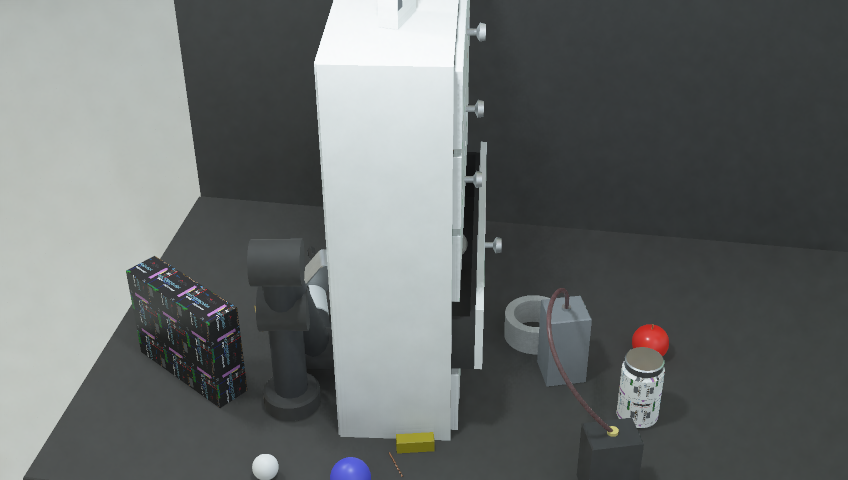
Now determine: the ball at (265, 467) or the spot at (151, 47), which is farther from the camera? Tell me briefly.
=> The spot at (151, 47) lies farther out.
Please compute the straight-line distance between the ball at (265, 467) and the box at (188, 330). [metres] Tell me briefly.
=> That's roughly 0.27 m.
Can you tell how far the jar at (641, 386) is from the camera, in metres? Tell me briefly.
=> The depth is 1.76 m.
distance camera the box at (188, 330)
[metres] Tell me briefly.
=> About 1.81 m from the camera.
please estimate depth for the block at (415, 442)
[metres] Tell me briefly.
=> 1.76 m from the camera.
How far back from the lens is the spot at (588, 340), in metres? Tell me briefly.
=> 1.85 m from the camera.
